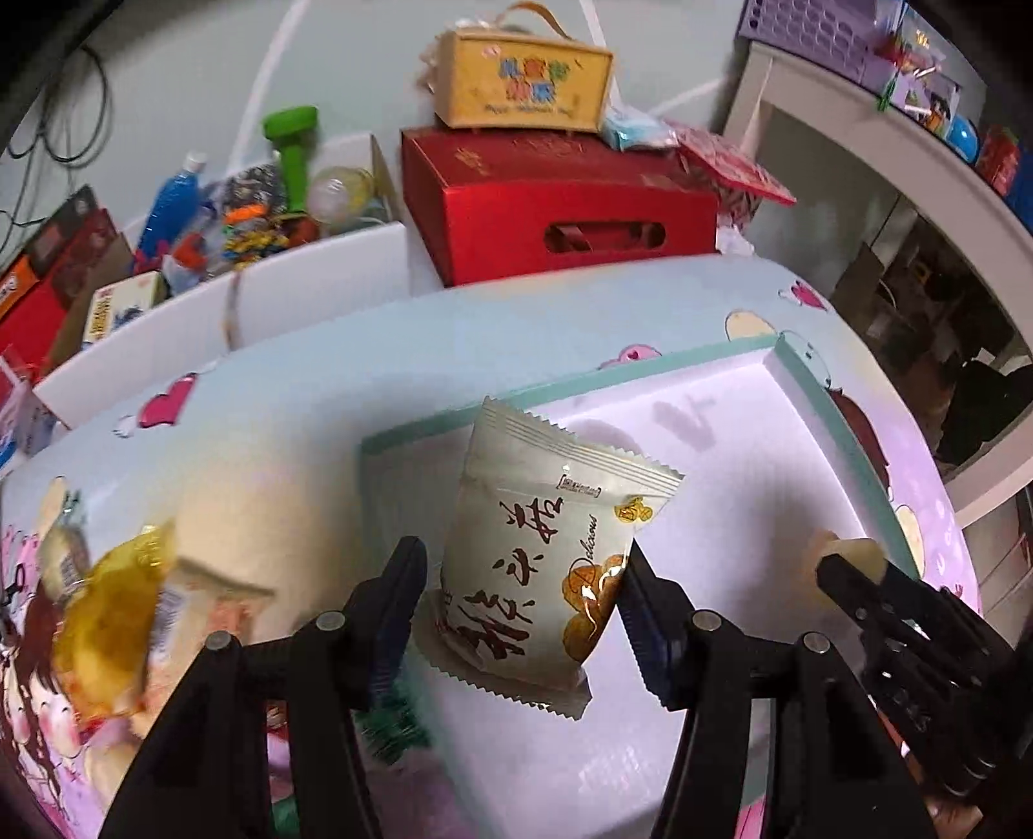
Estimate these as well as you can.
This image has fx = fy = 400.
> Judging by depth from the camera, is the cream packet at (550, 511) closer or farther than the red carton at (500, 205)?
closer
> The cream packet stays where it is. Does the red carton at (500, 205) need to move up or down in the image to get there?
down
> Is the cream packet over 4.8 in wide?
Nope
